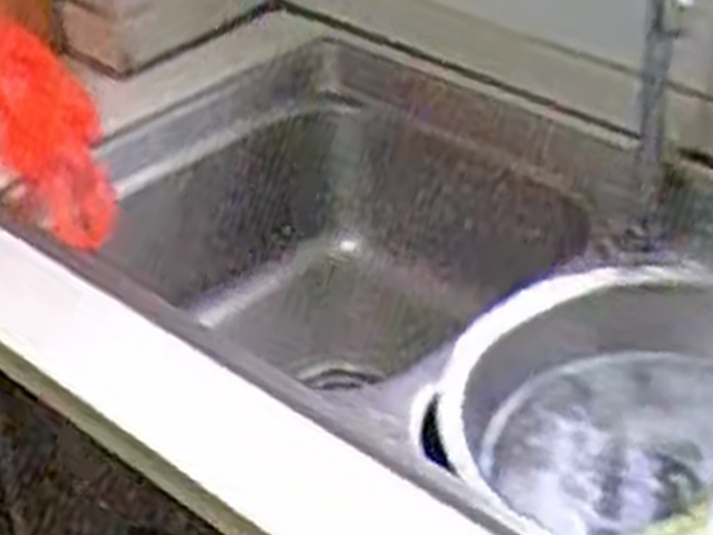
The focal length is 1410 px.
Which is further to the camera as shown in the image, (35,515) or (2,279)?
(35,515)

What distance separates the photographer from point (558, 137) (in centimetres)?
144.3

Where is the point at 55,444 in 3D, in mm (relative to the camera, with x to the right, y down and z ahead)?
(-271, 160, 1257)

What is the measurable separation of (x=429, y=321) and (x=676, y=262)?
0.737 m

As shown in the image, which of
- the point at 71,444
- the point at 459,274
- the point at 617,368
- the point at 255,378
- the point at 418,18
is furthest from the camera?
the point at 459,274

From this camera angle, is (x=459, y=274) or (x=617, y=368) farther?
(x=459, y=274)

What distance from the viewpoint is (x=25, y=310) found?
3.742 feet

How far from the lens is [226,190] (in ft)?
4.814

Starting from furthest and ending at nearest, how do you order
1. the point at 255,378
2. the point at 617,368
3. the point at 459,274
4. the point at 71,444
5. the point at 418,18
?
the point at 459,274, the point at 418,18, the point at 71,444, the point at 617,368, the point at 255,378

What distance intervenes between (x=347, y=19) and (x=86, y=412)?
652mm

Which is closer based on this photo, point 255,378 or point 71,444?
point 255,378

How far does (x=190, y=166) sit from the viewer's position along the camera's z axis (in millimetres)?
1432

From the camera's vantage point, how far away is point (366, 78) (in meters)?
1.517

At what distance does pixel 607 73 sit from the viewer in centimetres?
122.2

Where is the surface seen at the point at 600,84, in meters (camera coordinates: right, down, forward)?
(0.215, -0.162, 1.263)

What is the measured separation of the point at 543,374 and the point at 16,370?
0.411 m

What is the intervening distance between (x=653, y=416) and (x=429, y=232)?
2.054 feet

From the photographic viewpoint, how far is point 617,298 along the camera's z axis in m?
1.105

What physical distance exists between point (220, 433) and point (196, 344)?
6.9 cm

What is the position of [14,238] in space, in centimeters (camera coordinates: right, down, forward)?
(-29.3, -2.5, 119.1)

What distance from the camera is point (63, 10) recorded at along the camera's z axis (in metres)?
1.514

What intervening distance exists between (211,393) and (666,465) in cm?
33.9

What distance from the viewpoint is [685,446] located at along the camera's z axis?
3.443ft
